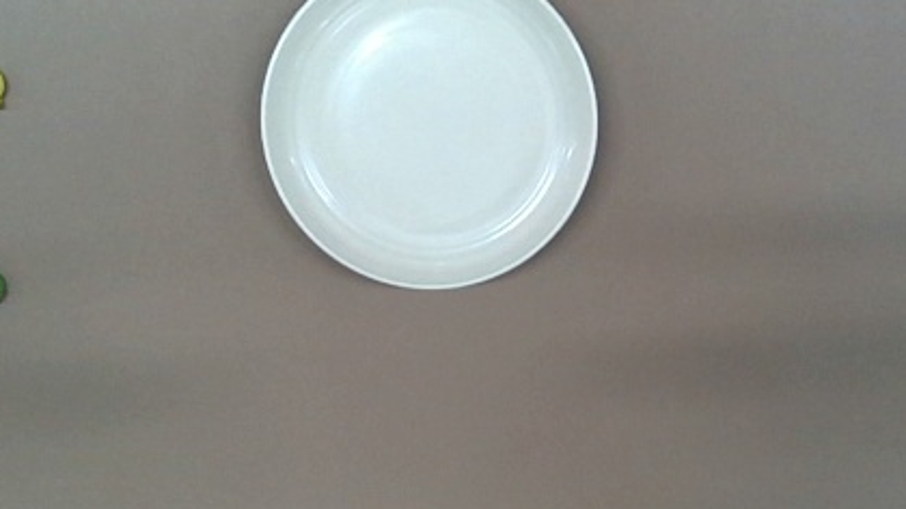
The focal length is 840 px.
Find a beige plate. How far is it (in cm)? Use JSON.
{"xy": [430, 119], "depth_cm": 51.1}
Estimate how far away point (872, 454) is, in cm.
57.9
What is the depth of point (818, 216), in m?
0.535
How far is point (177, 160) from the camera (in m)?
0.519
